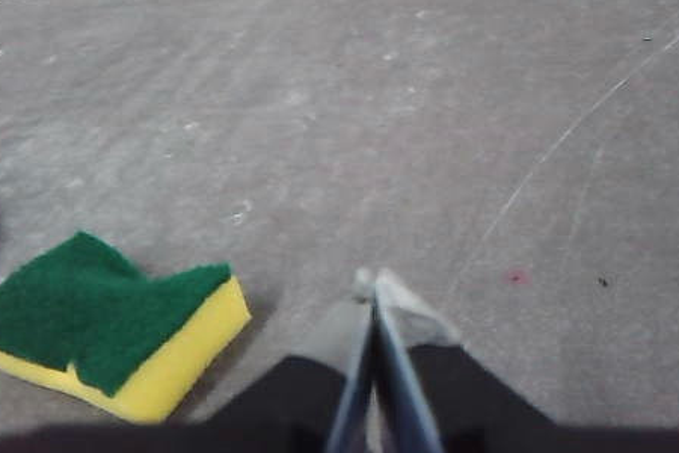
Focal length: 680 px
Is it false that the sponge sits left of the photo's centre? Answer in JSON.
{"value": "no"}
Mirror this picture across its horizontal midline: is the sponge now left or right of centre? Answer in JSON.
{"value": "left"}
